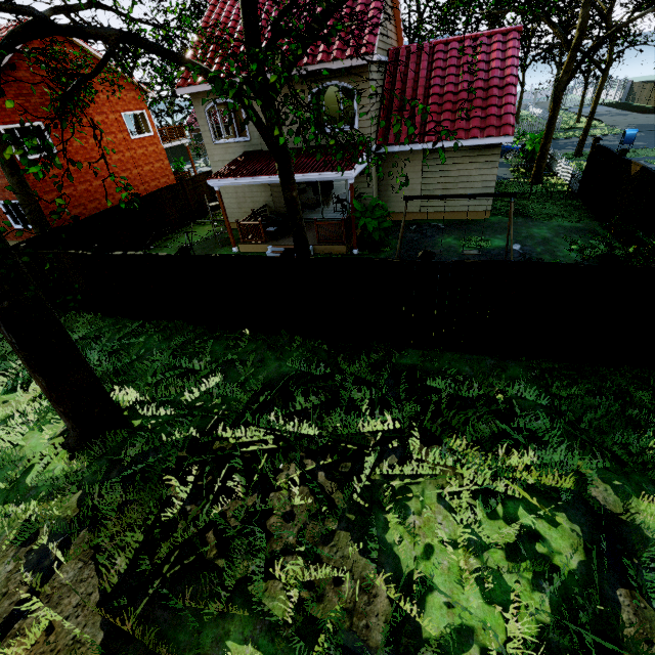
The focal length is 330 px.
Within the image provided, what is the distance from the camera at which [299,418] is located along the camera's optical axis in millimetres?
6816

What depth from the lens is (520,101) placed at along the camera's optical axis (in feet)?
114

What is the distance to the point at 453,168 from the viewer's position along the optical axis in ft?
45.9

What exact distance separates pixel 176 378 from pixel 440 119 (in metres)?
13.8

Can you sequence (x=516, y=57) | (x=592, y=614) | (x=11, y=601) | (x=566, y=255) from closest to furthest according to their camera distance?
(x=592, y=614) < (x=11, y=601) < (x=566, y=255) < (x=516, y=57)

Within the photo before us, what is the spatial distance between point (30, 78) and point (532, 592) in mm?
25296

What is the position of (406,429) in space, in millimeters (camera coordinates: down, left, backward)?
(1945, -1515, -6254)

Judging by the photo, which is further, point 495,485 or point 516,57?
point 516,57

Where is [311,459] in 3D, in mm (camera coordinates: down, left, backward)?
(2413, 291, -6008)

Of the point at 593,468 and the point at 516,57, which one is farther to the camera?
the point at 516,57

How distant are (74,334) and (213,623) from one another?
9.75 meters

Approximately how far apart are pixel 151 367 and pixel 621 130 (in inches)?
1605

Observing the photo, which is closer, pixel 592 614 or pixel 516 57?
pixel 592 614

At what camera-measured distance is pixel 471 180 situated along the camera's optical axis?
46.1ft

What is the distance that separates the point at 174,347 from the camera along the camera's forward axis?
30.9 ft

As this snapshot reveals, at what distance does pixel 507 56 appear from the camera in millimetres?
12898

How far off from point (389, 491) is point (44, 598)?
526 centimetres

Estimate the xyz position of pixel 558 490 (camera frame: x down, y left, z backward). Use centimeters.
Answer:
(255, -361, -512)

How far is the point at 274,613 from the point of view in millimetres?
4262

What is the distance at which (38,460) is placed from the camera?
22.0 ft

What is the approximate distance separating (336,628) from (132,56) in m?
19.4

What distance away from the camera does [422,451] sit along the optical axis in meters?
5.79

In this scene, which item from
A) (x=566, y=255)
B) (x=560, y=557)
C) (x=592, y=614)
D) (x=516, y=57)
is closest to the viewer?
(x=592, y=614)
